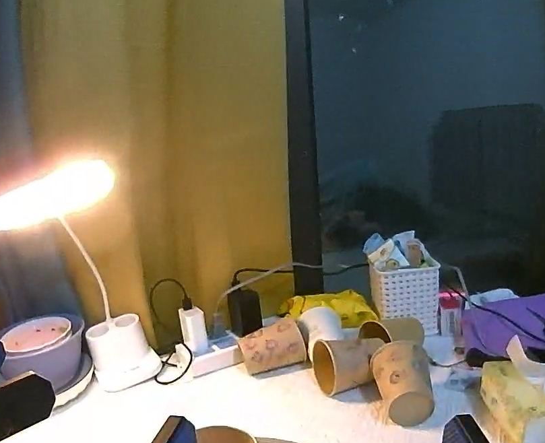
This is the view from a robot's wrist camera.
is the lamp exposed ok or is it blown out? The lamp head is blown out to near white with a warm glow around it.
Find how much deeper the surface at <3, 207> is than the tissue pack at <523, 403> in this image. 7.0 centimetres.
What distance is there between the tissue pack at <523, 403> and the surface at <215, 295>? 45.9 centimetres.
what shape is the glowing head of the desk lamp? It looks like an elongated, rounded oval.
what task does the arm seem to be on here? Probably tidying up paper cups
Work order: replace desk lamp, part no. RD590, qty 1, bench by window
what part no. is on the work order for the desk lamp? RD590
